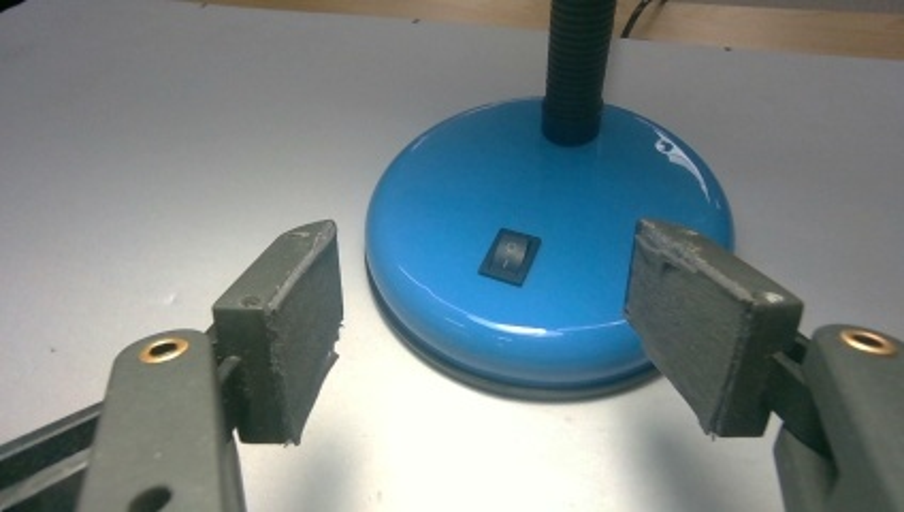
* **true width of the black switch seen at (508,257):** 1.4 centimeters.
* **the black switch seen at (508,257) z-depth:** 15.7 centimeters.
